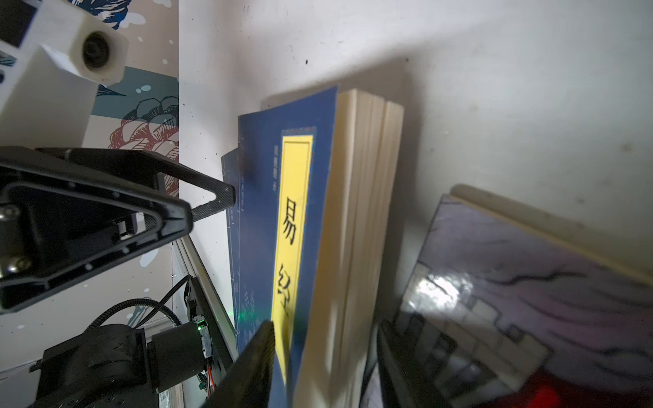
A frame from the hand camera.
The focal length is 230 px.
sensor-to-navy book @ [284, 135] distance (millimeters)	97
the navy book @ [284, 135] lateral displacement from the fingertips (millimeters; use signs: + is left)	16
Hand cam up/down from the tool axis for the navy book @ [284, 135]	up
